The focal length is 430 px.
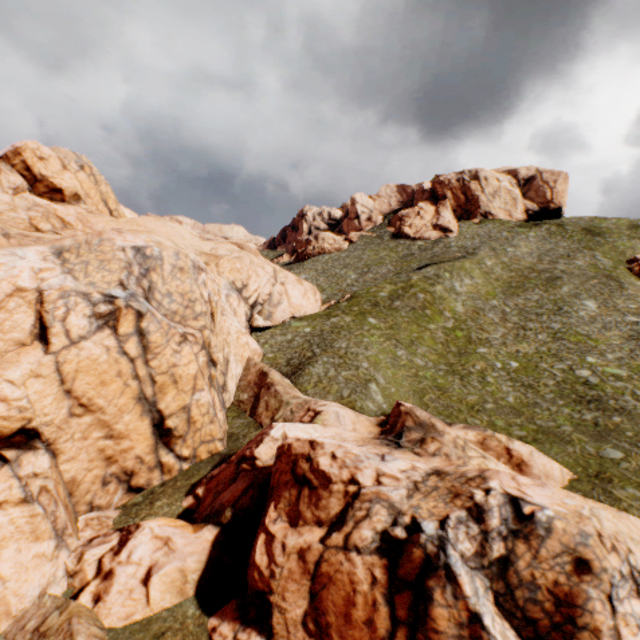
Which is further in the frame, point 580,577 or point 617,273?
point 617,273

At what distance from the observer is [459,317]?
2010 inches

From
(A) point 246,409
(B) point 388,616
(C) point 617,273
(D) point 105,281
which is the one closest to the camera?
(B) point 388,616

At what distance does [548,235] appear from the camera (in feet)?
263

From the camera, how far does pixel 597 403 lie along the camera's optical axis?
118 ft

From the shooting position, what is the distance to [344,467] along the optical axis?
18.7 meters

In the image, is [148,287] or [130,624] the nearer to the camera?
[130,624]

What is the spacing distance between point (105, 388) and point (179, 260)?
1014 centimetres

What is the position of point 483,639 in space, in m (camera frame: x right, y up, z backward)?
(4.87, -9.60, -12.80)

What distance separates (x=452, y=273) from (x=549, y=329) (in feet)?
48.8

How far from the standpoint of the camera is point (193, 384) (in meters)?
27.5

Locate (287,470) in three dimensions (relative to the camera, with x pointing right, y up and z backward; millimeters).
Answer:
(-1552, -7095, -19783)

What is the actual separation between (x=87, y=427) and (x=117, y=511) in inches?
214

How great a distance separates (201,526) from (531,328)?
141 ft

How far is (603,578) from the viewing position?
1356cm

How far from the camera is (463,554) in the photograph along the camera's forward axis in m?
14.5

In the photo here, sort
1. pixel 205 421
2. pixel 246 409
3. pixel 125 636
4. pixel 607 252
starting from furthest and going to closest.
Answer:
pixel 607 252 → pixel 246 409 → pixel 205 421 → pixel 125 636

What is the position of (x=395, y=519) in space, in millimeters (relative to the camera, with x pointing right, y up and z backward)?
(2791, -7571, -16070)

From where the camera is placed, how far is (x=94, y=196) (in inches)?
1850

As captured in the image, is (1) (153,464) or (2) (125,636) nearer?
(2) (125,636)

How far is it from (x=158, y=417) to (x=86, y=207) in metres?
29.6

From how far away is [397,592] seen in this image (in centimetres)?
1439

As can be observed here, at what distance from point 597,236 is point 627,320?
111 feet
